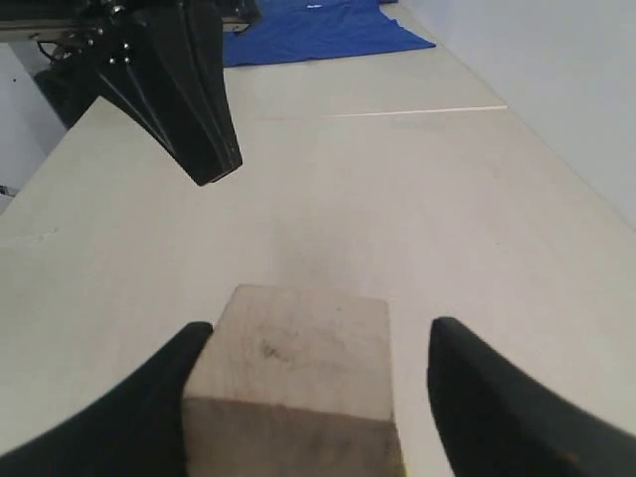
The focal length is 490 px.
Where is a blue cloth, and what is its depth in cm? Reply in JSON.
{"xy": [318, 30], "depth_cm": 113.7}
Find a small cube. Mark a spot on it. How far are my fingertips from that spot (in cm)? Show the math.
Where the fingertips would meet: pixel (322, 357), depth ≈ 12.0 cm
Small cube: pixel (299, 359), depth ≈ 9.8 cm
Ahead = object depth - fingertip depth = 9.8 - 12.0 = -2.2 cm
Right of the fingertips ≈ -0.5 cm
Down from the fingertips ≈ -0.6 cm
Straight-line distance = √(ahead² + right² + down²) = √((-2.2)² + (-0.5)² + (-0.6)²) = 2.3 cm
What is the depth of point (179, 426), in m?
0.092
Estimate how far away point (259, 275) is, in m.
0.468
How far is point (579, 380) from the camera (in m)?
0.366
